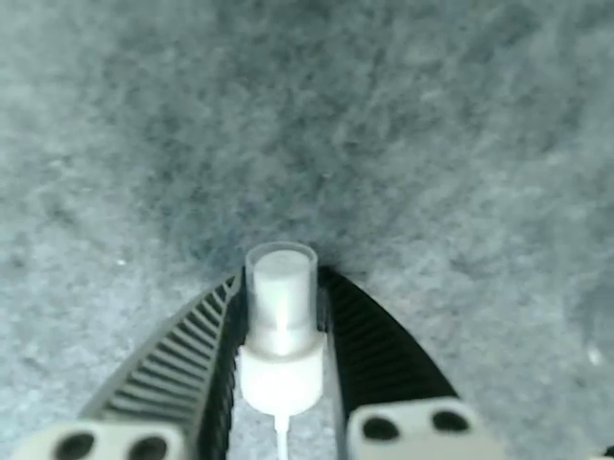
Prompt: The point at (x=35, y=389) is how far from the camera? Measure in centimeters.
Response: Approximately 15.1 centimeters.

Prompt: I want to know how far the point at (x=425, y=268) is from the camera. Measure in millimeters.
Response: Around 135 millimeters.

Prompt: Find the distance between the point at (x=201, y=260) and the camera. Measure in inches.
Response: Roughly 5.2 inches from the viewpoint.

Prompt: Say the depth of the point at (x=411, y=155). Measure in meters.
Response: Maybe 0.121 meters.

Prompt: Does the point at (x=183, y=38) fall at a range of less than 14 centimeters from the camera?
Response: yes

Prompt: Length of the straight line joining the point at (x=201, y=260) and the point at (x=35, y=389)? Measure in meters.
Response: Somewhere around 0.080 meters.

